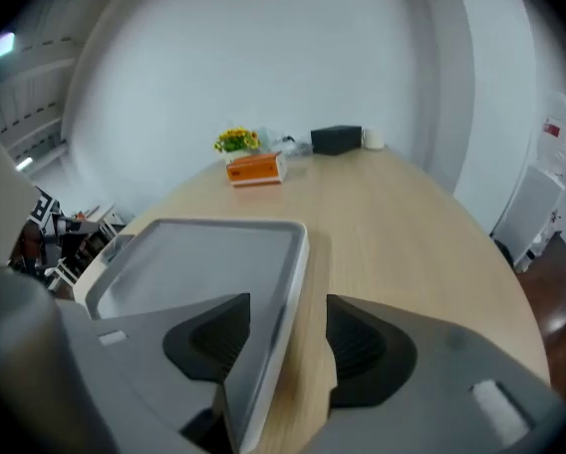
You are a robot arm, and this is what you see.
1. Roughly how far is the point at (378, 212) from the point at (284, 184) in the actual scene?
24.5 cm.
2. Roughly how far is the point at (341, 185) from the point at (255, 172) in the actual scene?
22.6 cm.
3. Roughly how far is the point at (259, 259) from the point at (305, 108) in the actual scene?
79.0 cm.
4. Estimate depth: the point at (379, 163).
40.7 cm.
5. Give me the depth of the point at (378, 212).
23.2 cm.
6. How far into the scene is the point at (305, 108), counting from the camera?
63.1 cm.
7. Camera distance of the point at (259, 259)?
18.6 cm.
